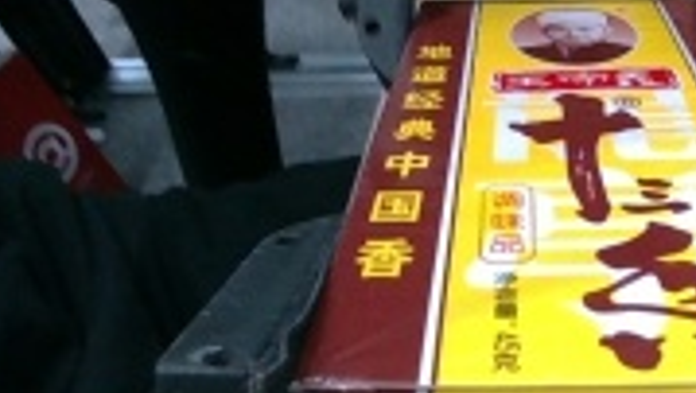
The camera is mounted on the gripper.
[request] For this image, determine the depth of the box at (612, 258). I need it in millimeters. Digits only.
[reply] 77
